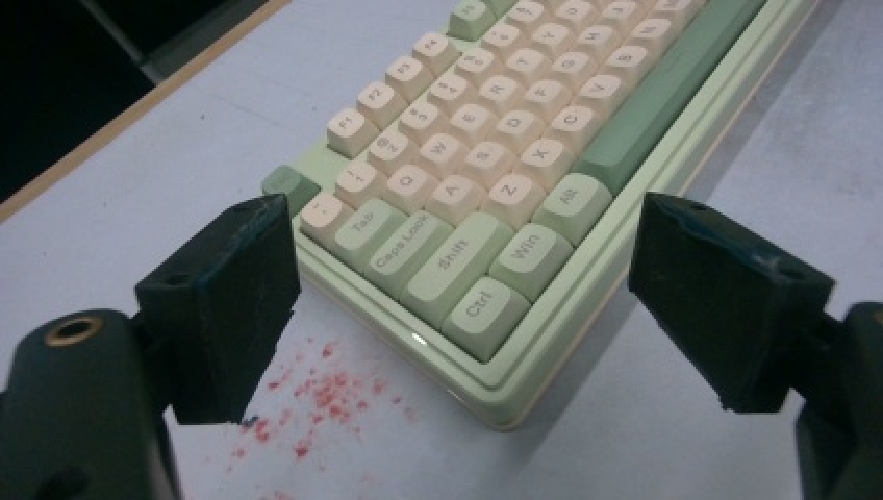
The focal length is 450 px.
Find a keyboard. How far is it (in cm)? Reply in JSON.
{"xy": [552, 109], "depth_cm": 17.3}
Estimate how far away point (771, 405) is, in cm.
7.4
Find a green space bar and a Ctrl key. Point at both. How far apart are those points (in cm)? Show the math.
Green space bar: at (611, 159), depth ≈ 14.9 cm
Ctrl key: at (482, 319), depth ≈ 13.0 cm
Difference across the image ≈ 6.7 cm
Depth difference = 14.9 − 13.0 = 1.9 cm
Straight-line distance = √(difference across the image² + depth difference²) = √(6.7² + 1.9²) = 7.0 cm
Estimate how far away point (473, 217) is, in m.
0.152
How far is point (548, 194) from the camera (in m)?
0.155
